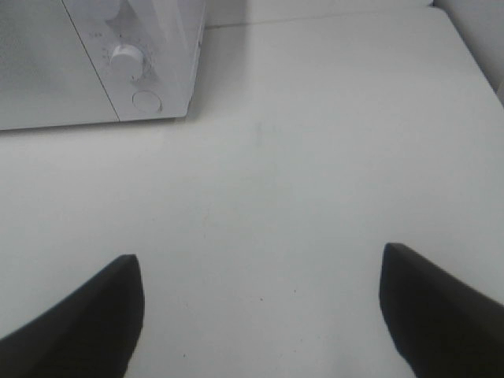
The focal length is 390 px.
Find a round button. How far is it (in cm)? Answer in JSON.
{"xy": [127, 61], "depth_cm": 44.5}
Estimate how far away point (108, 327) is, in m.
0.100
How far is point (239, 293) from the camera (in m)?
0.378
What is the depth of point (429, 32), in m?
0.657
